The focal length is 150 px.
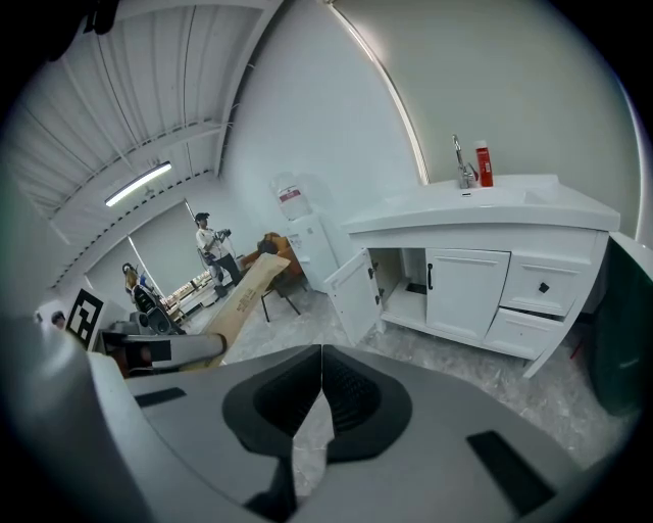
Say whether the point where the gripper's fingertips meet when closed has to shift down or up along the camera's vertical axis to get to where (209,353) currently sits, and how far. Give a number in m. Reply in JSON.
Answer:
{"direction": "down", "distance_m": 0.036}

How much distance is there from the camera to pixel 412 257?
3.328 ft

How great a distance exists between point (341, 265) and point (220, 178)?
12.119 ft

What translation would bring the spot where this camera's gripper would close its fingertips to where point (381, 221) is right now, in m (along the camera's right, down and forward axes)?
(0.214, -0.220, 0.434)

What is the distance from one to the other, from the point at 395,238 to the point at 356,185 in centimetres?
70.2

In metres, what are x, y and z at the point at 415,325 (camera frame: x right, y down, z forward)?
(0.482, 0.313, 0.724)

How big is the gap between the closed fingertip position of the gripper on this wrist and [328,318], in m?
1.30

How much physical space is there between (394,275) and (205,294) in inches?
149.45

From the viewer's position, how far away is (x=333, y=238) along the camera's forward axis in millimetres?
1546

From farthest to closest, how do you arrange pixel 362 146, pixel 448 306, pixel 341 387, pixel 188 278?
1. pixel 188 278
2. pixel 362 146
3. pixel 448 306
4. pixel 341 387

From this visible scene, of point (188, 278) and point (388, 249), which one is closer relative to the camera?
point (388, 249)

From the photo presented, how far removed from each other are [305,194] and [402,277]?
1.19 meters

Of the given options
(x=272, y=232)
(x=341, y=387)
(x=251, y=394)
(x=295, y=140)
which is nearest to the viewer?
(x=251, y=394)

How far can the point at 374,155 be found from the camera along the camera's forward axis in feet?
2.78

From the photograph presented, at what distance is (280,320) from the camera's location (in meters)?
1.58

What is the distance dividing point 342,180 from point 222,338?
4.116ft

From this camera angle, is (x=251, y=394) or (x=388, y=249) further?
(x=388, y=249)

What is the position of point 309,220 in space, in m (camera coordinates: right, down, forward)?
(-0.148, -0.442, 1.436)

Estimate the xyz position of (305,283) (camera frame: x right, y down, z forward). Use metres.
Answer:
(-0.263, 0.230, 2.053)

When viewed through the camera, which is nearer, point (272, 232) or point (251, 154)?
point (251, 154)

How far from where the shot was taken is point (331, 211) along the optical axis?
4.506ft

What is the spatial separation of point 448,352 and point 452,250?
639 mm

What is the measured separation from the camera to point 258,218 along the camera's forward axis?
256.4 centimetres

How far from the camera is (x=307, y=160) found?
4.038ft

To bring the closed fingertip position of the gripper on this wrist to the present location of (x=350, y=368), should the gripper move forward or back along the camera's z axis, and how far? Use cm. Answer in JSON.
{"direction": "back", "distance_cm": 3.2}

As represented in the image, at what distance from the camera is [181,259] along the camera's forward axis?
2.85m

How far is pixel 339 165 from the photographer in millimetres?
1064
